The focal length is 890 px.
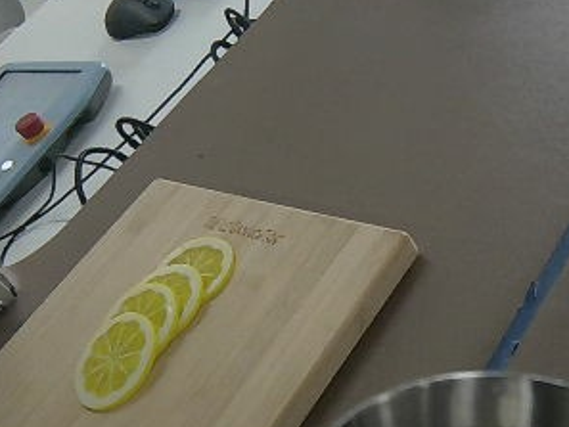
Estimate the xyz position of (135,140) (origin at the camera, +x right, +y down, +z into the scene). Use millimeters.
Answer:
(-133, -65, 841)

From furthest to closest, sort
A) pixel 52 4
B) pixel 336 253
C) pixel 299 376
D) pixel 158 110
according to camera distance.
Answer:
pixel 52 4 → pixel 158 110 → pixel 336 253 → pixel 299 376

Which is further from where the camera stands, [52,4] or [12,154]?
[52,4]

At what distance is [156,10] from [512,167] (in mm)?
764

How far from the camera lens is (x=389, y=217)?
1.758 feet

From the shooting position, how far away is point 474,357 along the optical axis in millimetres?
429

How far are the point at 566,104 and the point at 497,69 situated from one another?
0.235 ft

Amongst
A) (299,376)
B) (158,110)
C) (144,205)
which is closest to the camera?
(299,376)

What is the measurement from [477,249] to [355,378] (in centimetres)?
9.8

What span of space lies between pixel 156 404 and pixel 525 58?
0.320m

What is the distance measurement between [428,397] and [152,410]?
1.023 ft

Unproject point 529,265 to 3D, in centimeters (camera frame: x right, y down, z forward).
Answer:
(12.8, 2.7, 45.4)

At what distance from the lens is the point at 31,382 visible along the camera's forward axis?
0.564 meters

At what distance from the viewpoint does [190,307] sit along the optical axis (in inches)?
20.86

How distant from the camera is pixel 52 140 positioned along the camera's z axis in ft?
3.363

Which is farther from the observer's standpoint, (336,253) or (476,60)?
(476,60)

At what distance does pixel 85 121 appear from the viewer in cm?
106.6

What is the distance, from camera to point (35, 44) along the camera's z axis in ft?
4.366

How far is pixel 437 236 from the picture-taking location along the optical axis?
503 millimetres

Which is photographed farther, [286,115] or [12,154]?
[12,154]

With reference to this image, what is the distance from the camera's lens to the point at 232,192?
2.084 feet

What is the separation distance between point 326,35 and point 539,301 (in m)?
0.363

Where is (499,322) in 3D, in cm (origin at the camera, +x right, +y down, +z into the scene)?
(10.7, 5.5, 43.7)
